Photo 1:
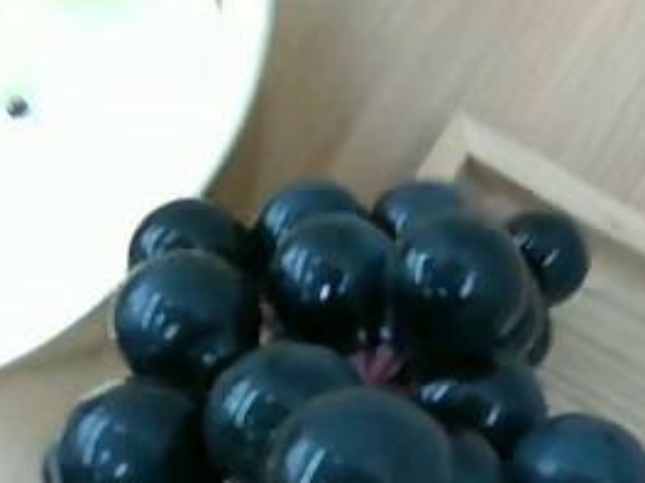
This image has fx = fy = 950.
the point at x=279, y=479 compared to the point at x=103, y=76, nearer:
The point at x=279, y=479
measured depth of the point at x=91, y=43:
27.9cm
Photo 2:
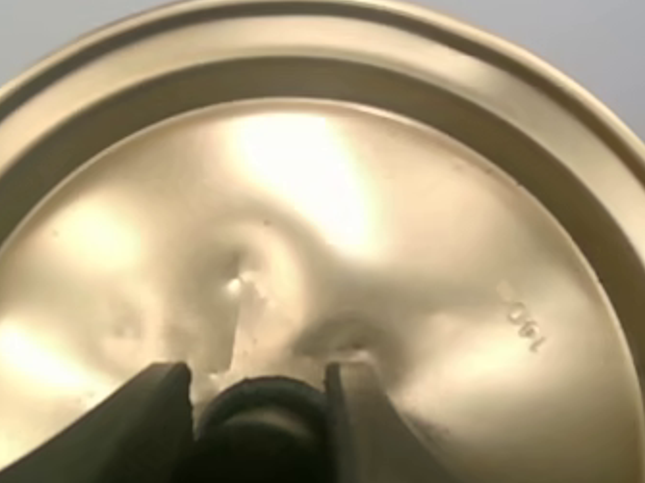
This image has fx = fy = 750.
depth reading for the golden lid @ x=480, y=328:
14.4cm
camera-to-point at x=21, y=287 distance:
15.2cm
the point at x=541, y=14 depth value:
44.3cm
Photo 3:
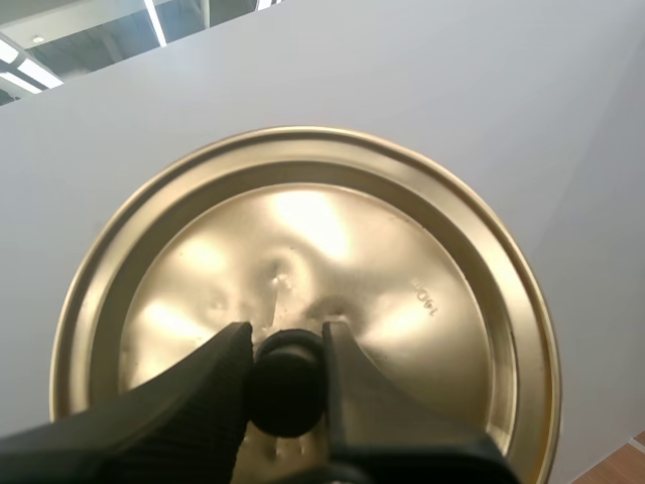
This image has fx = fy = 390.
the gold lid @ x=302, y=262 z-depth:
14.7cm
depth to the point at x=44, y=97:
37.1cm
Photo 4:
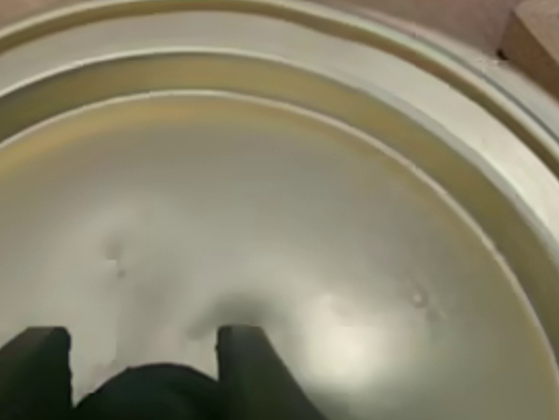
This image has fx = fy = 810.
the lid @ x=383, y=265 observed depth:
14.7cm
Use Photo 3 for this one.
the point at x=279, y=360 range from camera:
11.1cm
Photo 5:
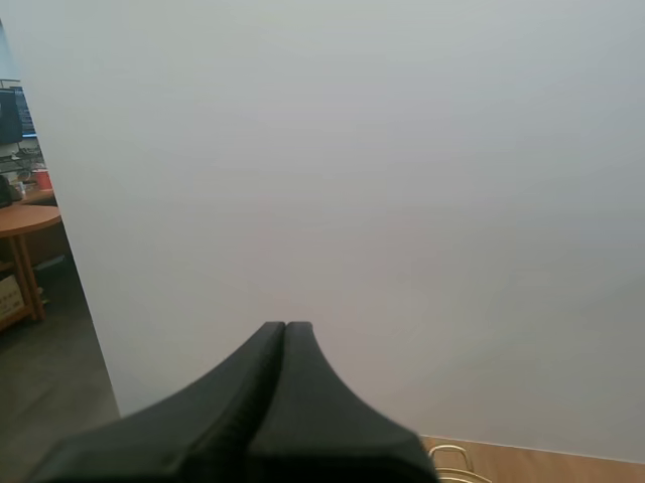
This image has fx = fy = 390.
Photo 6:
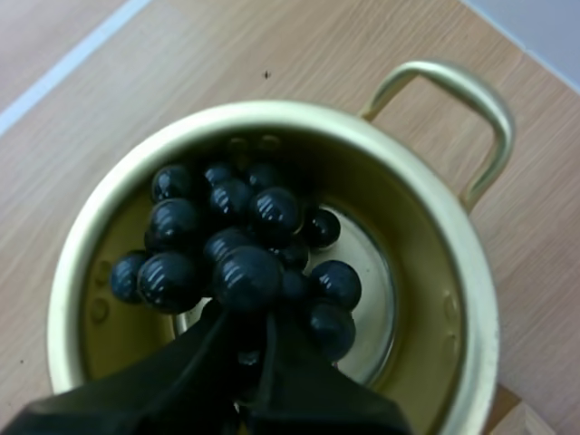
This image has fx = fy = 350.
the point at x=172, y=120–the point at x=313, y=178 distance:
10.9cm
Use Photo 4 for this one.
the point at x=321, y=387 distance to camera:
14.1cm
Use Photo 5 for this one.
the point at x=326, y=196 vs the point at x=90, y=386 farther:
The point at x=90, y=386
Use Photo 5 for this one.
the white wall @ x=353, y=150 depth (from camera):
46.7cm
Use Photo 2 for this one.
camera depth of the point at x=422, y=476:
8.3cm
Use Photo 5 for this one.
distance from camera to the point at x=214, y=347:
60.8cm
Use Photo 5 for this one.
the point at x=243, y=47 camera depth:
44.4cm
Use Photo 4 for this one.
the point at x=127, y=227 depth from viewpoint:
14.5cm
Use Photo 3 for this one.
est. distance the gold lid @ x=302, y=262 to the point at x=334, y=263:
1.2cm
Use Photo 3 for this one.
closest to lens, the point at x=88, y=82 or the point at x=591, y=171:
The point at x=88, y=82
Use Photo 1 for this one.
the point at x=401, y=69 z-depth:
26.3cm
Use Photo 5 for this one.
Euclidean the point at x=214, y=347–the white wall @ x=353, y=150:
37.0cm
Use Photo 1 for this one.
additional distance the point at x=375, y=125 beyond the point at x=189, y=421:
14.0cm
